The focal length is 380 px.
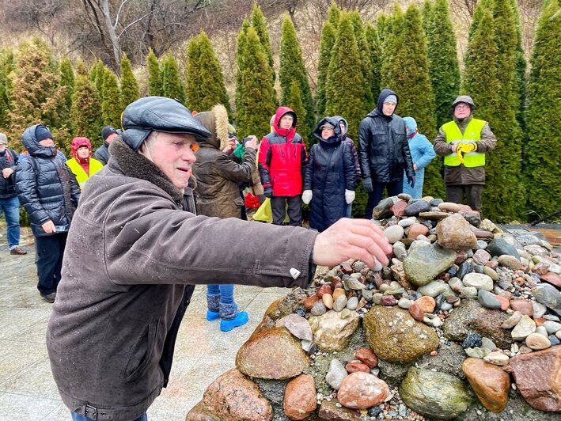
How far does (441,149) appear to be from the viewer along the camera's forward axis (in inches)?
213

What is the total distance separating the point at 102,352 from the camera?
4.43 ft

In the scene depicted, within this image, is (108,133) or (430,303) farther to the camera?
(108,133)

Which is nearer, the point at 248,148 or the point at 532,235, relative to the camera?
the point at 532,235

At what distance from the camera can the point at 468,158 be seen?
5441 millimetres

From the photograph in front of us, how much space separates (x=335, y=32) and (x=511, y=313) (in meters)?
6.99

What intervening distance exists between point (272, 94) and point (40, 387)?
6.54 meters

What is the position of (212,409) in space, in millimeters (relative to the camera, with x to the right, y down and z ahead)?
(-423, 1238, 2379)

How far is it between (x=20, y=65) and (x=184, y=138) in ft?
36.9

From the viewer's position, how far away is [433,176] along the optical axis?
292 inches

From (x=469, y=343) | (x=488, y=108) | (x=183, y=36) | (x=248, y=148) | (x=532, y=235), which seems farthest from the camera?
(x=183, y=36)

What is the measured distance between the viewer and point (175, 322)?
5.54 feet

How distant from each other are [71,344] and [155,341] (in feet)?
0.94

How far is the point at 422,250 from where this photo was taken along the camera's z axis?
101 inches

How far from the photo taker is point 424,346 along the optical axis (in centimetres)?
227

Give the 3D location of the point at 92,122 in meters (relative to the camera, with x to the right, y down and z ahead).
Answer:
(-4.74, -2.23, 9.67)

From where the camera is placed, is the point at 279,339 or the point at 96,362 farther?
the point at 279,339

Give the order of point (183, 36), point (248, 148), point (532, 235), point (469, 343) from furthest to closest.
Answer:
point (183, 36)
point (248, 148)
point (532, 235)
point (469, 343)

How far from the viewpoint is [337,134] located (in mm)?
5121

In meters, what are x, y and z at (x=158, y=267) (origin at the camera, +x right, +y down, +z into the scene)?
(-0.32, 0.15, 1.01)

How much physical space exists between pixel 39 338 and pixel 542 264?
4626 millimetres

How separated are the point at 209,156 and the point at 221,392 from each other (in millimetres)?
2214

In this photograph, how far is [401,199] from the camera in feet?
11.2
